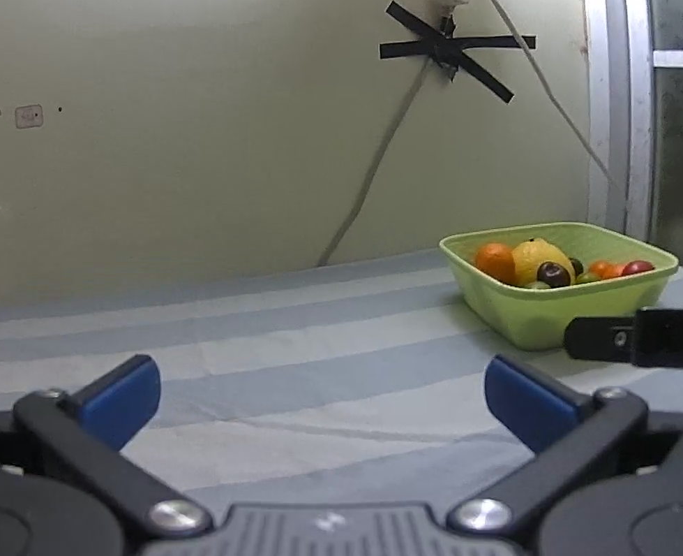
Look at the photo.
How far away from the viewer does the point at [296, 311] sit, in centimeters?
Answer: The camera is 48.1 centimeters from the point at [296, 311].
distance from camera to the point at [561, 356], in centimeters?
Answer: 35.4 centimeters from the camera.
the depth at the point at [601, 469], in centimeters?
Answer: Around 7.5 centimeters.
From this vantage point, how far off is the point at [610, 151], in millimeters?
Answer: 678 millimeters or so.
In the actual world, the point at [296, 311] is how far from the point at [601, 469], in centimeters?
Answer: 41.5 centimeters or so.
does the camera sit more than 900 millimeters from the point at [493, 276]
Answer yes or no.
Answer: no
